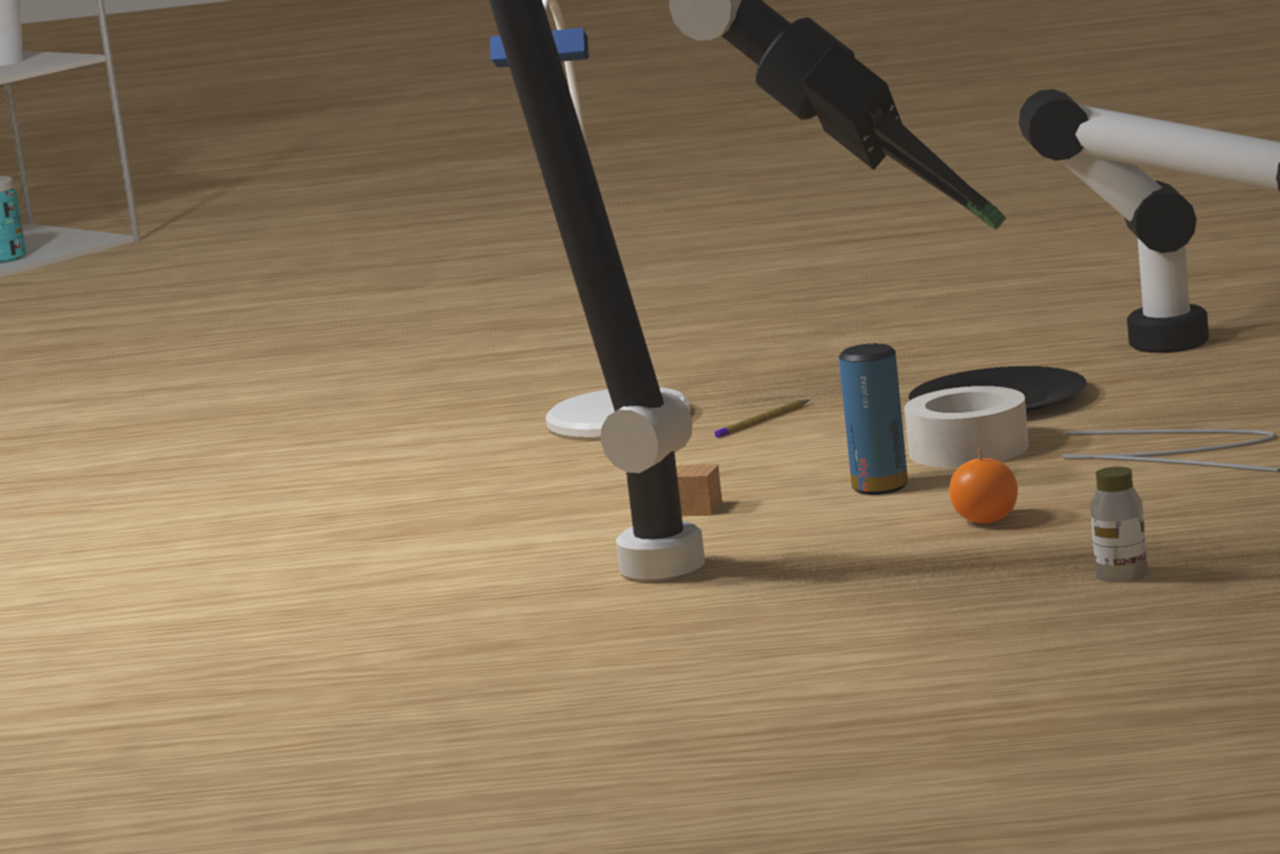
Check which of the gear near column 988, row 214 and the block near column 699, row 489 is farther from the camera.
The block

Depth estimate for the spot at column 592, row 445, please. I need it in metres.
Approximately 3.33 m

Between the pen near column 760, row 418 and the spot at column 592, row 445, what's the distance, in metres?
Approximately 0.17 m

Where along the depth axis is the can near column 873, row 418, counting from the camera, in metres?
Approximately 3.02 m

